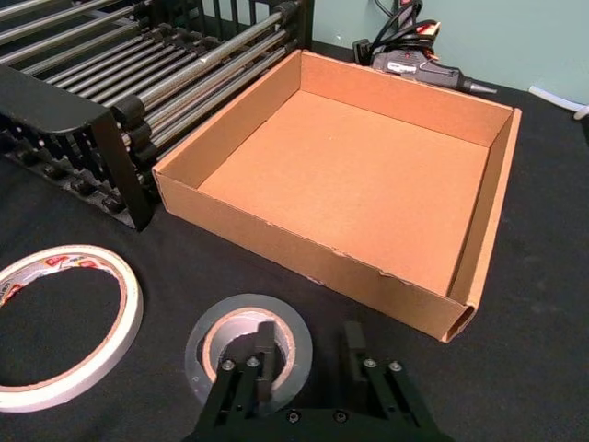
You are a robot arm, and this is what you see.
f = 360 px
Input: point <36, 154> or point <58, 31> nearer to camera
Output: Point <36, 154>.
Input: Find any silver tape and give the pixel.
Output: <207, 345>
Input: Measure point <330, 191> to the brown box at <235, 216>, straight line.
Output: Approx. 86 mm.
